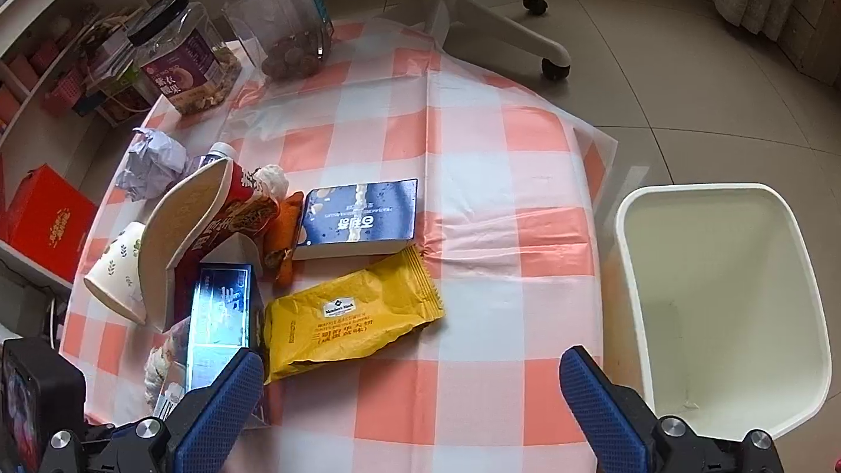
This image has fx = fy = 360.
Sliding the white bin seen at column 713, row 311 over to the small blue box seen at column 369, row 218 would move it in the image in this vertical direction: up.
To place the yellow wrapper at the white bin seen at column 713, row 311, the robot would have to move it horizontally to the right in the image.
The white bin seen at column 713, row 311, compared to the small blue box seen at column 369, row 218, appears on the right side in the image.
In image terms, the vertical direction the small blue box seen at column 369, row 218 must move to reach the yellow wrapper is down.
